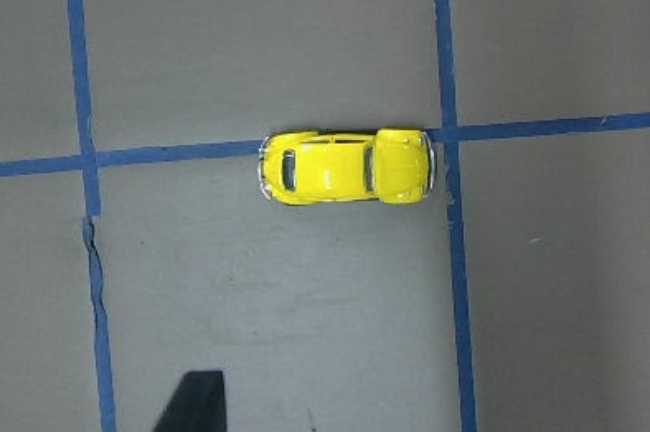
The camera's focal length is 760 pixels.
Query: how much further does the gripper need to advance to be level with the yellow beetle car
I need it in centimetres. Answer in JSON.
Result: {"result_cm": 30.8}
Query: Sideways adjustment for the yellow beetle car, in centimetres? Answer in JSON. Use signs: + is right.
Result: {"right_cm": -1.7}
